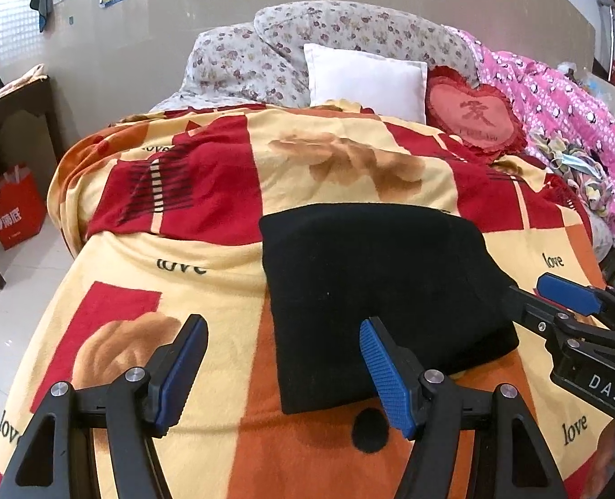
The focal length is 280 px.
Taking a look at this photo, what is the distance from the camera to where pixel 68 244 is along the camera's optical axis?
1.204 feet

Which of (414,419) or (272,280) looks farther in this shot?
(272,280)

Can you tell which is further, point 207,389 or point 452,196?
point 452,196

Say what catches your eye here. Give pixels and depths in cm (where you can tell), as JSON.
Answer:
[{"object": "red heart cushion", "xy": [473, 114], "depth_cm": 72.9}, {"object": "pink quilt", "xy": [566, 108]}, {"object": "red bag", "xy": [16, 211]}, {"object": "white pillow", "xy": [365, 80], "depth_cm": 69.7}]

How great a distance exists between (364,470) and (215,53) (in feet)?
3.423

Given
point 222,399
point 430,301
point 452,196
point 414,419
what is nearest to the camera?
point 414,419

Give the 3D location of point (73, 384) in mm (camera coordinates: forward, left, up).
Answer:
(146, 188, -112)

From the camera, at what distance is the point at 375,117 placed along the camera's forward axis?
0.481 meters

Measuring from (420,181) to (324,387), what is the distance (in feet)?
0.906

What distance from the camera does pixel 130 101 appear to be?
1037 mm

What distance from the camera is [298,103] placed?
2.527 ft

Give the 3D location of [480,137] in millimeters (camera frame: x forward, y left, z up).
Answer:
(729, -575, 363)

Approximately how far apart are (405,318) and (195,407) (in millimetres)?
160

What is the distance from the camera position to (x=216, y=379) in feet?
0.588

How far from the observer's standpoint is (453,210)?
1.063 feet

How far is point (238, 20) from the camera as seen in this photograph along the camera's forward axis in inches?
33.15

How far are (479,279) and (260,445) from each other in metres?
0.212

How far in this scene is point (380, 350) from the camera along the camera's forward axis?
0.308ft
